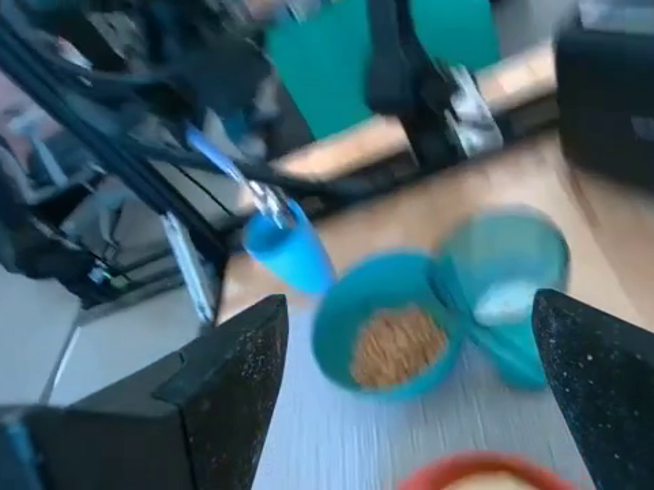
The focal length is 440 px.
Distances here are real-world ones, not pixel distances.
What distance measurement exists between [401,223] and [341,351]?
0.203m

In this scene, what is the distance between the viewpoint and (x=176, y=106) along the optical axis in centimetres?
38.0

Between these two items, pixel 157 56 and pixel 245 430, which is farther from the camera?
pixel 157 56

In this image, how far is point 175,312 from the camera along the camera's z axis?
2366mm

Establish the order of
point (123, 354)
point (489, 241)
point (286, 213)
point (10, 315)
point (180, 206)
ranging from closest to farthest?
point (489, 241) → point (286, 213) → point (180, 206) → point (123, 354) → point (10, 315)

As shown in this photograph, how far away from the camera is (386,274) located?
0.461m

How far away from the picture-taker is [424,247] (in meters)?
0.528

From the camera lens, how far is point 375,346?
44.4 cm

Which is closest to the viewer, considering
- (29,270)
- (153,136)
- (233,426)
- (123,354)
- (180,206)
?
(233,426)

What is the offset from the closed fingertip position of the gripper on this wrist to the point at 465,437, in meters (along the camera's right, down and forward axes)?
(0.100, 0.148, 0.262)

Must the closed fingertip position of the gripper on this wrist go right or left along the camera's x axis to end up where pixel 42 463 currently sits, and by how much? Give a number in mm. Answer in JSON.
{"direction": "left", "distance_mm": 45}

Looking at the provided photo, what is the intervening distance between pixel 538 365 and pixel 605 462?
276mm

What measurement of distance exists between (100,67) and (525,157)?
1.530 ft

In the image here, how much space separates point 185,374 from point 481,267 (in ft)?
0.978

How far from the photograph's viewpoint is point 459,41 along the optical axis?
5.376 ft

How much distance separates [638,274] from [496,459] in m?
0.217

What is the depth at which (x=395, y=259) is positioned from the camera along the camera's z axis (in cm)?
45.0

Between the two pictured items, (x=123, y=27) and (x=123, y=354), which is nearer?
(x=123, y=27)

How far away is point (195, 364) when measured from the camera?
73 millimetres

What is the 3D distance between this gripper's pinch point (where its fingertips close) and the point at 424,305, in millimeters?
360

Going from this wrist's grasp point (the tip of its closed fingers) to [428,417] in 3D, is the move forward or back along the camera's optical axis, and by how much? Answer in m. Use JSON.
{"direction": "forward", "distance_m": 0.289}

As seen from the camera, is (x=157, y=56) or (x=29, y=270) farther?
(x=29, y=270)

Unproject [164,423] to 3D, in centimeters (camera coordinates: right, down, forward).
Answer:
(-2.1, 2.3, 5.8)

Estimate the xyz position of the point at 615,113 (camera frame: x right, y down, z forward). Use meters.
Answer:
(0.262, -0.120, 0.377)

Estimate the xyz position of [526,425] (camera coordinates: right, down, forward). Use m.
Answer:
(0.166, 0.150, 0.352)

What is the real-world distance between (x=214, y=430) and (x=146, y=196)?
0.605m

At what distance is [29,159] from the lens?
117.82 inches
